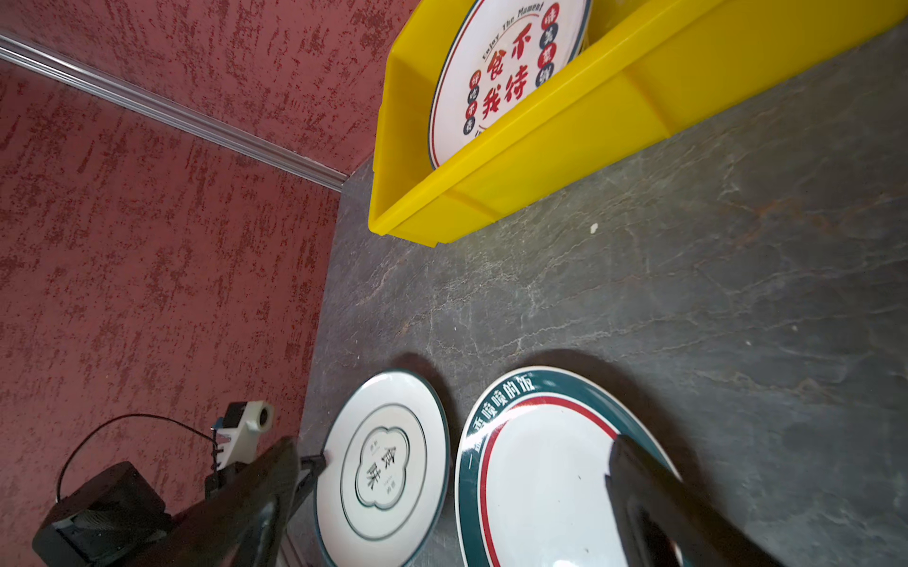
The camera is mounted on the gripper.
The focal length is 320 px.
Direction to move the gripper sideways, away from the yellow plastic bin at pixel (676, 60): left.
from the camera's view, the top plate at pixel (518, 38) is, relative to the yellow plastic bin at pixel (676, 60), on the left.
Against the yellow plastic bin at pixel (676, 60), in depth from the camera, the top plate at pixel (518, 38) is farther.
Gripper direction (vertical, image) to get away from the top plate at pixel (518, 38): down.
